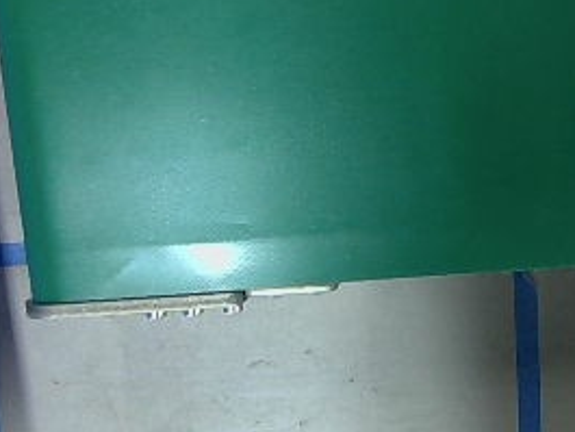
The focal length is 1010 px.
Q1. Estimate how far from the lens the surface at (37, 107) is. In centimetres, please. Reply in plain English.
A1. The camera is separated from the surface at (37, 107) by 37.4 centimetres.

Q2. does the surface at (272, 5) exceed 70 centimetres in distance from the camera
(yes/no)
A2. no

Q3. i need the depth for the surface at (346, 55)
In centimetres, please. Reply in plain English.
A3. In this image, the depth of the surface at (346, 55) is roughly 35.7 centimetres.

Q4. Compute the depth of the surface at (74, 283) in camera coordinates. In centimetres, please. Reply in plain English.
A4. The depth of the surface at (74, 283) is 38.0 centimetres.

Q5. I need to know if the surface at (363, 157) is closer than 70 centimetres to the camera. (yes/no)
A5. yes

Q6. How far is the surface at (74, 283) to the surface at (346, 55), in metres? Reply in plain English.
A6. The Euclidean distance from the surface at (74, 283) to the surface at (346, 55) measures 0.128 metres.

